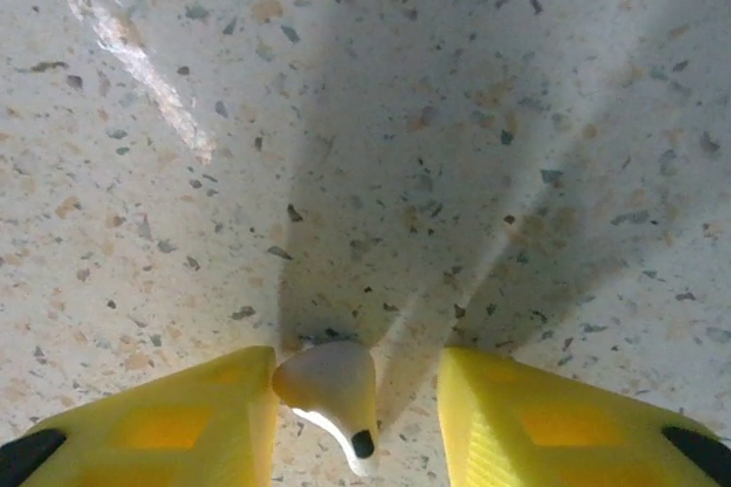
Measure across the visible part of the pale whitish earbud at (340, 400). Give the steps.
Actual size ≈ 1.3 cm
Edges: (318, 424), (373, 367)
Size in the image = √((373 - 318)² + (424 - 367)²) = 79 px
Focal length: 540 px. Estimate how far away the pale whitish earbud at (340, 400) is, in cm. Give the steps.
Distance from the camera = focal length · actual size / size in the image = 540 · 1.3 / 79 = 8.9 cm
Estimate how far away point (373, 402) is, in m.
0.086
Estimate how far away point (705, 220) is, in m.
0.076
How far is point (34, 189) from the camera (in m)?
0.083
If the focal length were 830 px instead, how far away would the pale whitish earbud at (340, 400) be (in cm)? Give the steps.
Distance from the camera = focal length · actual size / size in the image = 830 · 1.3 / 79 = 13.7 cm
